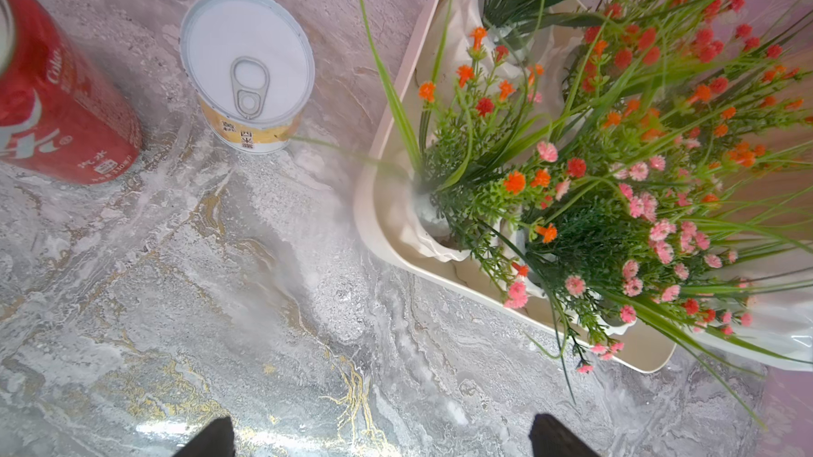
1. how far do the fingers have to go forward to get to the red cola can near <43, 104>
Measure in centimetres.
Approx. 7.2 cm.
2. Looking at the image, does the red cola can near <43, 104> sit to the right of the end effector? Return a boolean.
false
